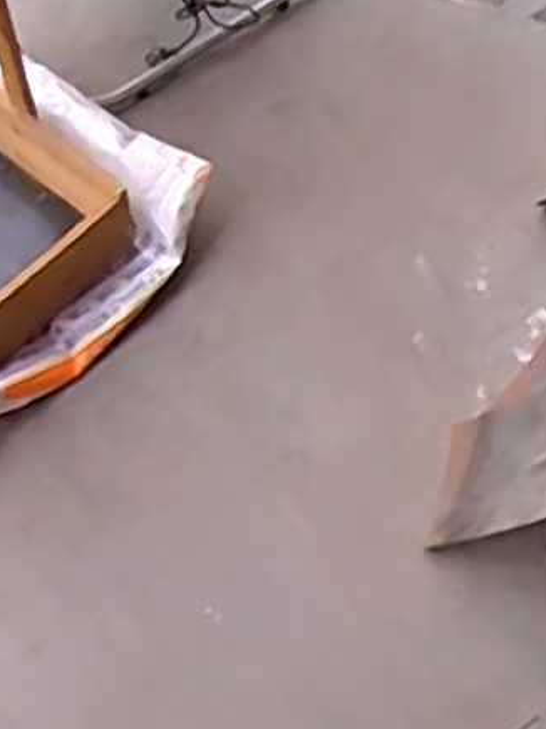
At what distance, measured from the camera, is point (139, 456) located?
1.569 m

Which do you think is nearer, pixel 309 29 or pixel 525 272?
pixel 525 272

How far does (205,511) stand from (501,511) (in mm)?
392

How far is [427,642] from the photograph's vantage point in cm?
143.2

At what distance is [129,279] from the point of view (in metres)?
1.618

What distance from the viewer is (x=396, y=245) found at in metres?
1.697

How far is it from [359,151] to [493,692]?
31.54 inches

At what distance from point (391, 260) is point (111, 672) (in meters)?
0.691

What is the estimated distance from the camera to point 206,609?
147.2cm

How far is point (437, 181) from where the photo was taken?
1.732m

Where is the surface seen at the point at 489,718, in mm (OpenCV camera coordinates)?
(253, 412, 1375)

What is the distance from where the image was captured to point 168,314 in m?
1.641

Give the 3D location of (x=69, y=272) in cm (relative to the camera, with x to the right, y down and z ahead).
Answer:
(-27.8, -12.6, 158.1)

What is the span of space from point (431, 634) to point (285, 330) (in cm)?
46.8

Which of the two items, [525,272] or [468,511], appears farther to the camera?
[525,272]

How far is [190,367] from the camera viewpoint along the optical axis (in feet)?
5.334

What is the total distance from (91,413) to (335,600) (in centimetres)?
41.9

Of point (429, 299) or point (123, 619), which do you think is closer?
point (123, 619)

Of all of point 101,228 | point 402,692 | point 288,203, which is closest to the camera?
point 402,692

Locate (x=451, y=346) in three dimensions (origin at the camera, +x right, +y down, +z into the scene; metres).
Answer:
(0.246, -0.026, 1.612)

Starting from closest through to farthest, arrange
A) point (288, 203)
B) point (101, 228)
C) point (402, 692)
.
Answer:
point (402, 692), point (101, 228), point (288, 203)

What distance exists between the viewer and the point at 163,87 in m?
1.808

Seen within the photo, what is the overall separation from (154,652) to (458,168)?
0.830 meters
